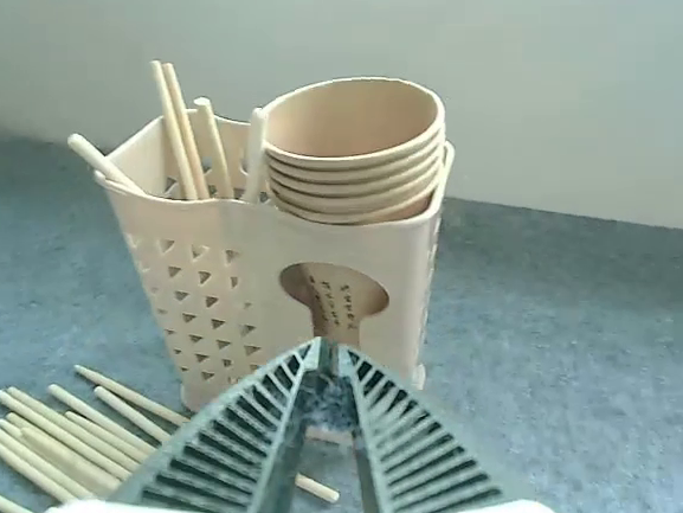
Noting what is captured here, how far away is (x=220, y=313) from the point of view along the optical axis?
262mm

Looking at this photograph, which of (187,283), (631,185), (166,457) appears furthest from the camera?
(631,185)

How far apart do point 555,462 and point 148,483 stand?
10.40 inches

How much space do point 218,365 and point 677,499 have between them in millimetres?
249

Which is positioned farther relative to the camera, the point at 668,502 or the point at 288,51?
the point at 288,51

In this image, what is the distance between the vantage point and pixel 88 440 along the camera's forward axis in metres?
0.306

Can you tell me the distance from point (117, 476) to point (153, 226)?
0.144 meters

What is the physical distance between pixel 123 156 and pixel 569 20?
318 millimetres

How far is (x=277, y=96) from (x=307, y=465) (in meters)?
0.328

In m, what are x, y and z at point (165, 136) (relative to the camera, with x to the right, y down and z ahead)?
(-0.088, -0.060, 0.272)

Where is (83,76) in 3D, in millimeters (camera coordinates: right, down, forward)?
(-258, -180, 546)

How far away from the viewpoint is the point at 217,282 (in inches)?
9.75

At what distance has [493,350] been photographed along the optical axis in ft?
1.152

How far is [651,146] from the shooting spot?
0.411 metres

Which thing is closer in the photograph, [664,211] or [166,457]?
[166,457]

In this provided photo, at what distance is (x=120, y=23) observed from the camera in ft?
1.628

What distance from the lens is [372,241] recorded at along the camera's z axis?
8.08 inches

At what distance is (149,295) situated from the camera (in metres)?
0.270

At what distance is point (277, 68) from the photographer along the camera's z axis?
0.473 m

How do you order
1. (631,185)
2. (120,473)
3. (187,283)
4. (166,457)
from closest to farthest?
(166,457) → (187,283) → (120,473) → (631,185)

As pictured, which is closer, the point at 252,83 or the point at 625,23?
the point at 625,23

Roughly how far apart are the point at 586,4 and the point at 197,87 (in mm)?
341

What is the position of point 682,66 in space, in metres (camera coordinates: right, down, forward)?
(0.243, -0.135, 0.370)
